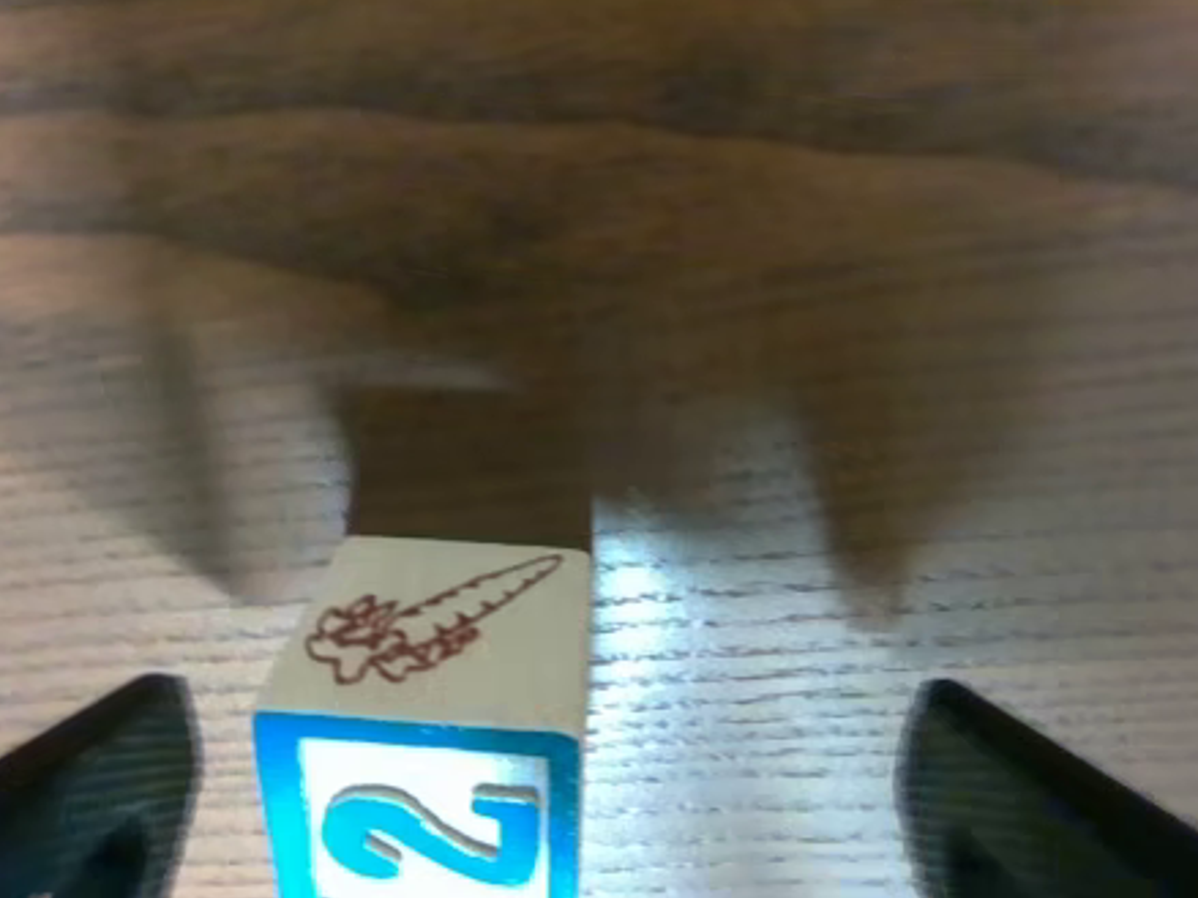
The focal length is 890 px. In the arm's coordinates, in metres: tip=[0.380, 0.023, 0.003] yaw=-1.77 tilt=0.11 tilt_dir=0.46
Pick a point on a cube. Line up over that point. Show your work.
Cube: pixel (421, 705)
Spot straight below the gripper: (534, 723)
Error right in the picture ≈ -0.009 m
Error up in the picture ≈ 0.014 m
Picture right, in the arm's axes = (cos(yaw), sin(yaw)) = (cos(-1.77), sin(-1.77)) = (-0.198, -0.980)
Picture up, in the arm's axes = (-sin(yaw), cos(yaw)) = (0.980, -0.198)
Move = error right × picture right + error up × picture up = -0.009 × (-0.198, -0.980) + 0.014 × (0.980, -0.198) = (0.016, 0.006) m
Target = tip + move = (0.380, 0.023) + (0.016, 0.006) = (0.396, 0.029) m
Distance to move = √(0.016² + 0.006²) = 0.017 m
Lined up before the move (within 0.02 m)? 0.017 < 0.02, so yes
